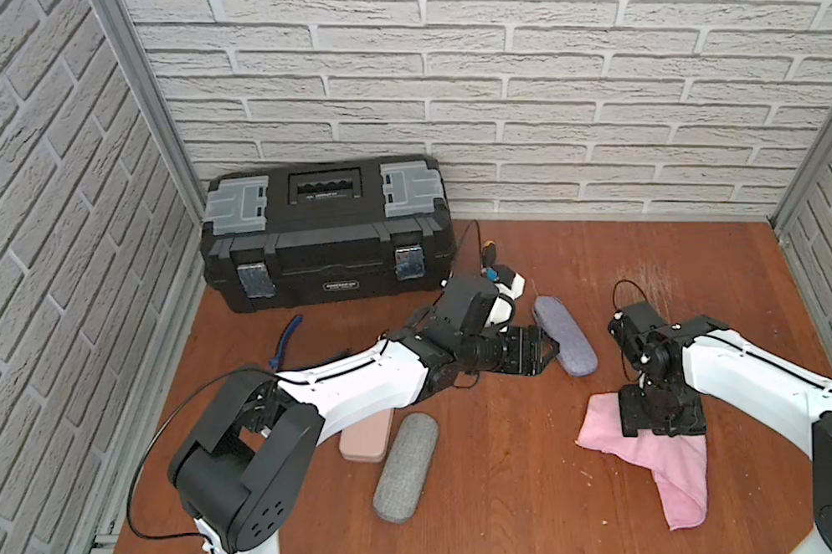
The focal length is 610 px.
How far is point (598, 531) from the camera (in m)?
0.852
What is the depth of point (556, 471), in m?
0.905
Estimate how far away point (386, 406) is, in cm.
62.9
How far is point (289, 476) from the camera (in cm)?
47.9
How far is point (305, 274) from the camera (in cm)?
100.1
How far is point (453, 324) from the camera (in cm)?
71.5
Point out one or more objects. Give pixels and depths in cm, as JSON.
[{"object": "grey felt eyeglass case", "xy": [408, 463], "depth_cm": 87.2}, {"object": "black plastic toolbox", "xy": [296, 238], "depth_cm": 97.2}]
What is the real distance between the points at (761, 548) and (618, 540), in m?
0.197
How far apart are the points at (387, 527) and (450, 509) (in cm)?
9.3
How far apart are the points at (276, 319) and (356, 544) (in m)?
0.414
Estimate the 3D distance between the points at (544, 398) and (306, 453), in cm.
55.7
